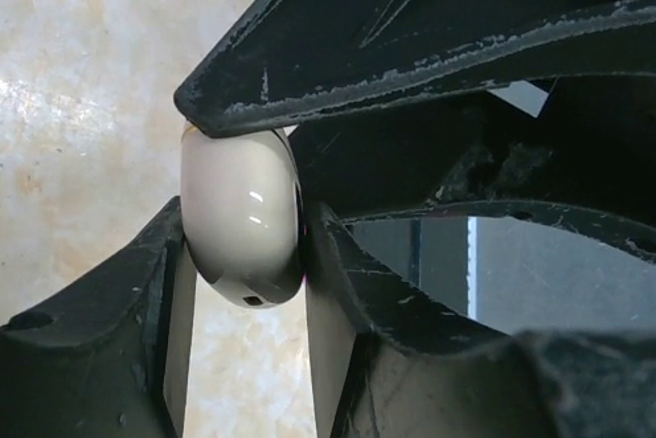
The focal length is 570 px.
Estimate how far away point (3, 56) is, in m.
0.296
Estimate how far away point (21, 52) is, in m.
0.302
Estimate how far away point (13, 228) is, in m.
0.283
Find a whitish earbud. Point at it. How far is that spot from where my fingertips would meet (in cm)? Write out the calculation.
Where the fingertips would meet: at (247, 217), depth ≈ 14.9 cm
Whitish earbud: at (240, 188), depth ≈ 10.9 cm
Ahead = object depth − fingertip depth = 10.9 − 14.9 = -4.0 cm
Right of the fingertips ≈ -0.1 cm
Down from the fingertips ≈ -1.1 cm
Total distance = √(ahead² + right² + down²) = √((-4.0)² + (-0.1)² + (-1.1)²) = 4.1 cm
